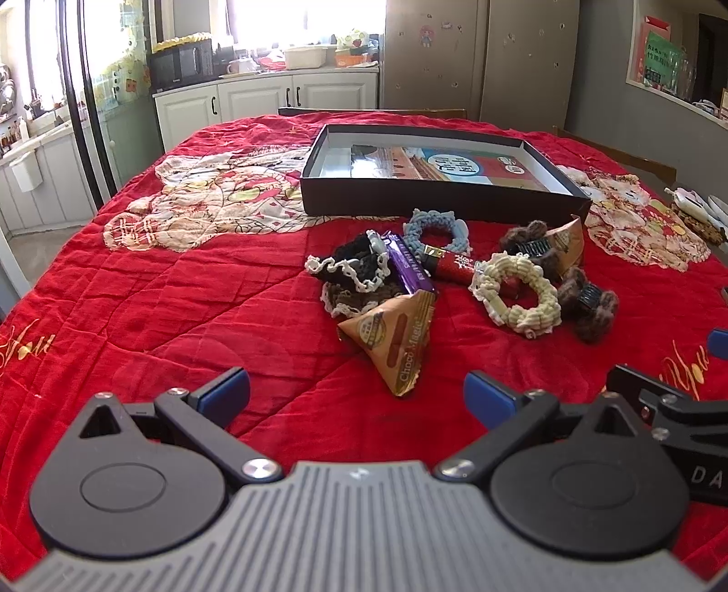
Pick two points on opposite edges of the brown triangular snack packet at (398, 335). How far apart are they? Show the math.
True size: about 4.6 cm
Edges: (372, 359), (433, 304)
Apparent size = sqrt((433 - 372)^2 + (359 - 304)^2) = 82 px
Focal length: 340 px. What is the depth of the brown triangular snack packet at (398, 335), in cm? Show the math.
Distance from the camera = focal length * true size / apparent size = 340 * 4.6 / 82 = 19.1 cm
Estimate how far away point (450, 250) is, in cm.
26.7
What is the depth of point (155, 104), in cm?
157.2
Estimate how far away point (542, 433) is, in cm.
7.7
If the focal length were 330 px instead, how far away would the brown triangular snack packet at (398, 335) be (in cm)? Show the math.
Distance from the camera = focal length * true size / apparent size = 330 * 4.6 / 82 = 18.5 cm
